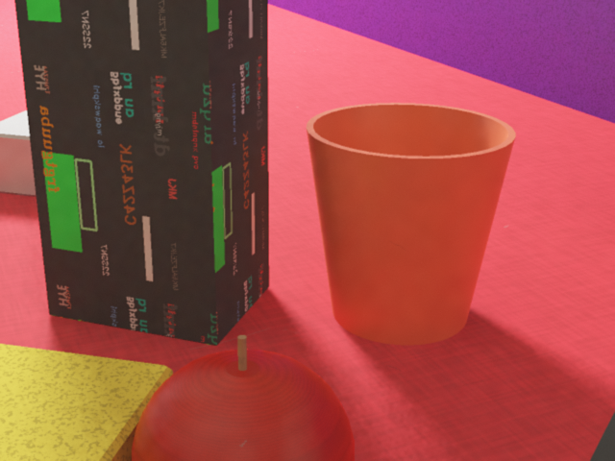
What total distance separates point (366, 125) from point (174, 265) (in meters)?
0.12

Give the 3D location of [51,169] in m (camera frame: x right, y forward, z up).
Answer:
(-0.110, 0.381, 0.026)

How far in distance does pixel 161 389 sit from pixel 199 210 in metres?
0.12

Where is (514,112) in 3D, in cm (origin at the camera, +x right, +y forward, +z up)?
(18.2, 77.6, 10.3)

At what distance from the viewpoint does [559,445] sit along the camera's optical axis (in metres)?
0.32

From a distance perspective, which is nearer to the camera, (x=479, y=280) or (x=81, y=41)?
(x=81, y=41)

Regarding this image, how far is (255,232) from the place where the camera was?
1.350 ft

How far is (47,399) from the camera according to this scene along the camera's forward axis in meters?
0.28

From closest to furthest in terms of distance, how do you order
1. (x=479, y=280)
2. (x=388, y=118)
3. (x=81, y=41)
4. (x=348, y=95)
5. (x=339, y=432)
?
(x=339, y=432) → (x=81, y=41) → (x=388, y=118) → (x=479, y=280) → (x=348, y=95)

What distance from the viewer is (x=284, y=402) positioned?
24.2 cm

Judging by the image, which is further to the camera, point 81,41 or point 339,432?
point 81,41

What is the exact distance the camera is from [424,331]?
0.39 m

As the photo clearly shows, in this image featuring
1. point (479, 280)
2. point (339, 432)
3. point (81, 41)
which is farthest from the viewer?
point (479, 280)

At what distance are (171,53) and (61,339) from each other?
0.14 m

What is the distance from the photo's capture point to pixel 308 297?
0.43 metres

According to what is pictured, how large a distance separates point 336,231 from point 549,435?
11.9cm

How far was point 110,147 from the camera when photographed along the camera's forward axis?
36.7cm

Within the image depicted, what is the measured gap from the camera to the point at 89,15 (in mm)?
348

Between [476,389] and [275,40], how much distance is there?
31.81 inches

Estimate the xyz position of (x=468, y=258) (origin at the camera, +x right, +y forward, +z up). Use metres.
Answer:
(0.069, 0.377, -0.012)

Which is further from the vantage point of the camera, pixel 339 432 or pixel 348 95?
pixel 348 95

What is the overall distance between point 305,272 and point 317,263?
0.01 metres

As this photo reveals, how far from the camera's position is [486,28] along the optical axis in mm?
890
